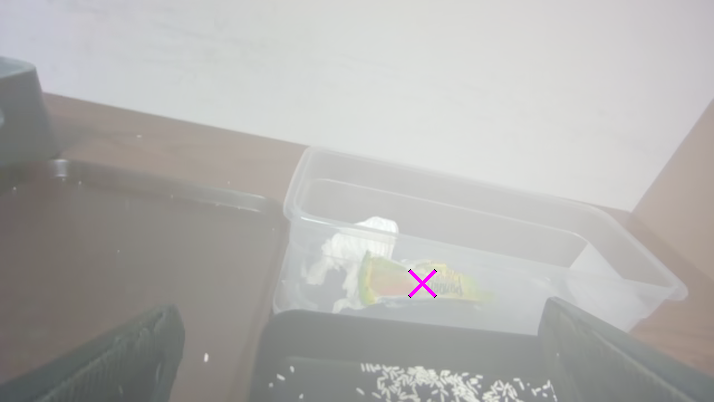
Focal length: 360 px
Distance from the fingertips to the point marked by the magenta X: 191 mm.
